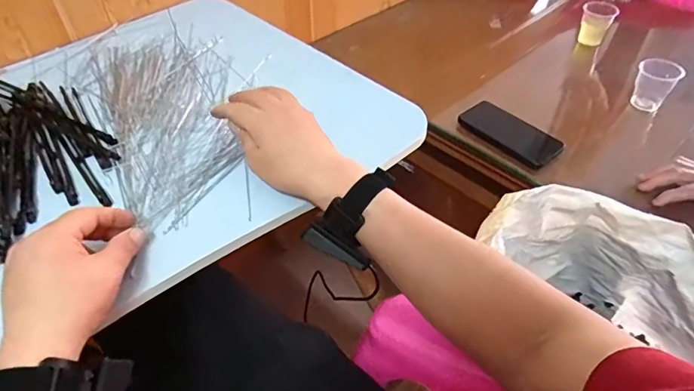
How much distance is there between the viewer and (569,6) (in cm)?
139.5

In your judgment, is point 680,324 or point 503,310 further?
point 680,324

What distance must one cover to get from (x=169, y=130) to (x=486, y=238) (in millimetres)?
392

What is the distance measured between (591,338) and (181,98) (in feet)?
1.629

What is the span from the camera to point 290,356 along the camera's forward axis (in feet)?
1.608

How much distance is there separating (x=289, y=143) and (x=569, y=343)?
11.11 inches

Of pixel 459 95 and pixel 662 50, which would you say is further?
pixel 459 95

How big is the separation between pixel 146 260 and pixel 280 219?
0.399ft

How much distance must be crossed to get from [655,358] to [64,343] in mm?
379

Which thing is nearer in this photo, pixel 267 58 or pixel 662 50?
pixel 267 58

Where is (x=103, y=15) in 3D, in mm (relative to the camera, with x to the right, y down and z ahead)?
(-355, -263, 682)

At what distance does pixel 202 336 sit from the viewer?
479 millimetres

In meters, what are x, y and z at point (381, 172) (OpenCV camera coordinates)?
(0.032, -0.022, 0.440)

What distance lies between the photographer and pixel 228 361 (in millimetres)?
477

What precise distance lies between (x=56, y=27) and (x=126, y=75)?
0.482 feet

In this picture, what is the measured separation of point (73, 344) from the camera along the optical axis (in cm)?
31.9

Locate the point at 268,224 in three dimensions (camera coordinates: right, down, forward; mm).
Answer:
(-73, 27, 440)

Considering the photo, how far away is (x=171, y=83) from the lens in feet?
1.939

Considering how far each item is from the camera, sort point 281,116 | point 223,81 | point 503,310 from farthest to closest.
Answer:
point 223,81 → point 281,116 → point 503,310

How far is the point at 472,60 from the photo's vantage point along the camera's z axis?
1.205 metres

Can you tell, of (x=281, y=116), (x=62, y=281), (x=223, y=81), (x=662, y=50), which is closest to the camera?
(x=62, y=281)

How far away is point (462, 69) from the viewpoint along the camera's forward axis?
1.227 m

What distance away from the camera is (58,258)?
333mm
